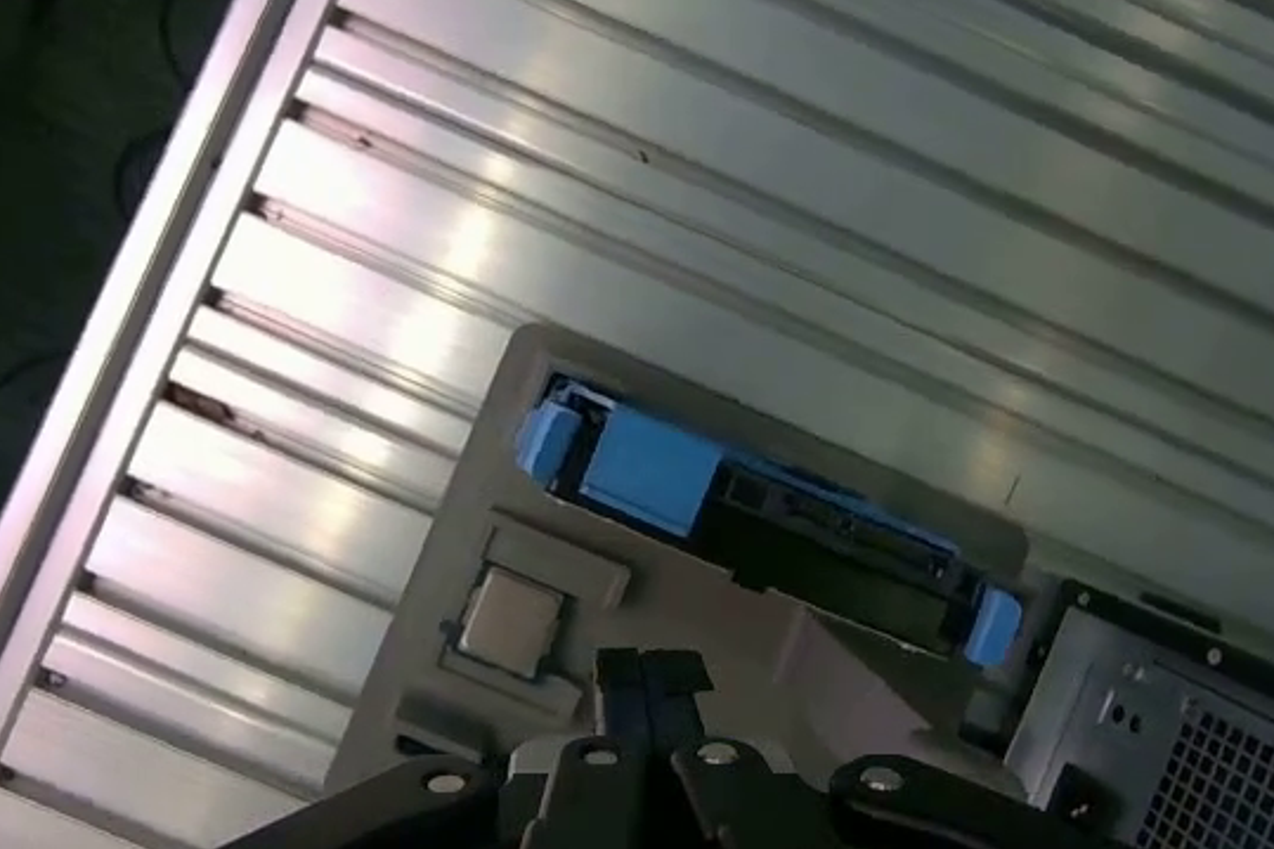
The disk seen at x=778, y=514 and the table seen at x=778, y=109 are 21.1 cm apart.
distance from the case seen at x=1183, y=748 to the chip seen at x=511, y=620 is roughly 22.8 cm
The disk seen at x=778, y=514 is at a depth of 21.1 cm.
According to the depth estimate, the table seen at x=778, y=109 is 37.4 cm from the camera.
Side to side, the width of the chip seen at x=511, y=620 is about 3.2 cm.
